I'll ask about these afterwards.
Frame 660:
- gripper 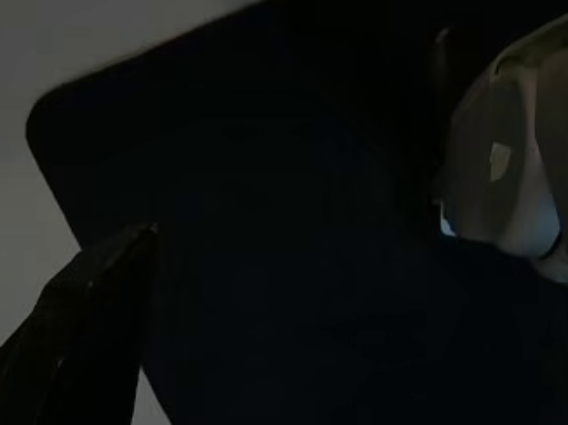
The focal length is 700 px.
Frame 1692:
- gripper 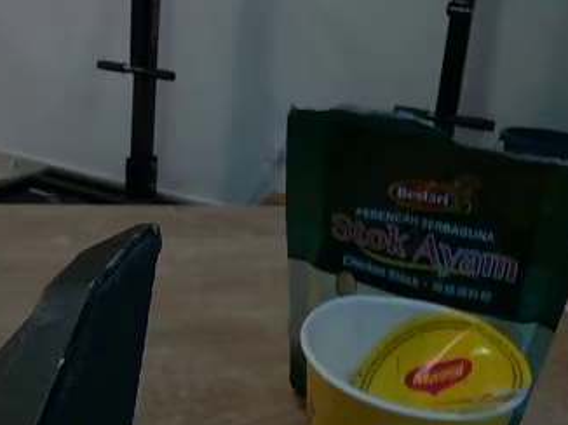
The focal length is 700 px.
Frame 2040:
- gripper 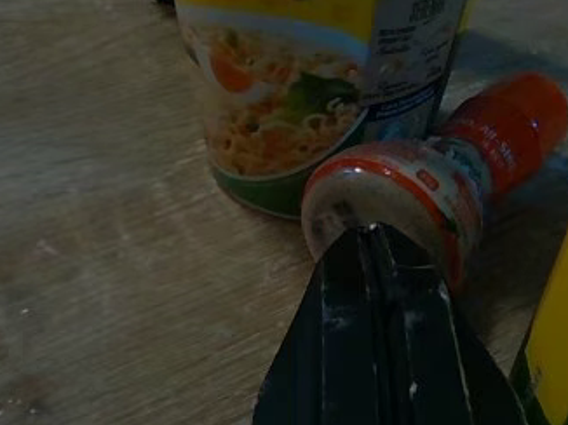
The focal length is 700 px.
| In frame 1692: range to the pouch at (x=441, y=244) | 355 millimetres |
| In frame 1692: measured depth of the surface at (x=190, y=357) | 425 millimetres |
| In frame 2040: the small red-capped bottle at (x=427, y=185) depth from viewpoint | 156 millimetres |
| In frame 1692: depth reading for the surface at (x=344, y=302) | 334 millimetres |
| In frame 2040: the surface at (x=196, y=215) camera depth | 208 millimetres |
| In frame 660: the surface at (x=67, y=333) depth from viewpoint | 80 millimetres |
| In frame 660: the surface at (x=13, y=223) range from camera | 648 millimetres |
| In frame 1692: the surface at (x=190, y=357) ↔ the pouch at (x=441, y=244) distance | 170 millimetres |
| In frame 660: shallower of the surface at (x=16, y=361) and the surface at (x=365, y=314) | The surface at (x=16, y=361) |
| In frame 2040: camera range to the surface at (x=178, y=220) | 206 millimetres |
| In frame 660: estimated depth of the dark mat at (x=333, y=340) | 675 millimetres |
